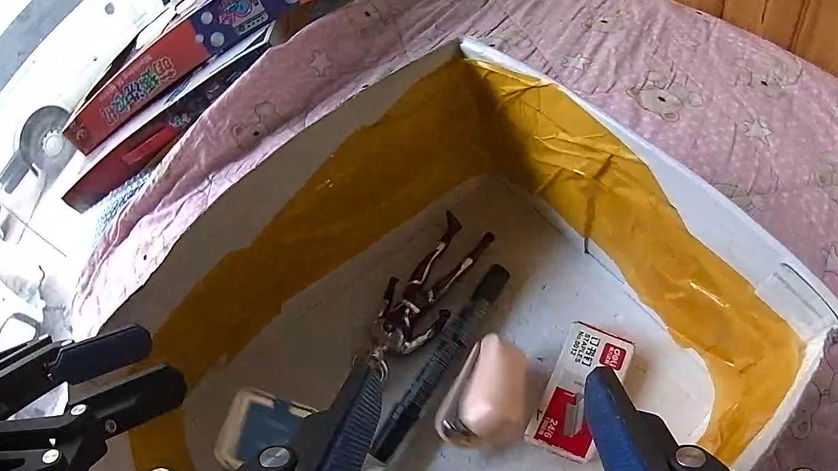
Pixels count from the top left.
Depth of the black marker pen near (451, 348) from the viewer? Around 0.240 m.
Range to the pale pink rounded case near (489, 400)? Around 0.203 m.
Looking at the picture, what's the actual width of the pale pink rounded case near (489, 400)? Around 0.045 m.
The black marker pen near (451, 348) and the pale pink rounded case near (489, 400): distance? Around 0.047 m.
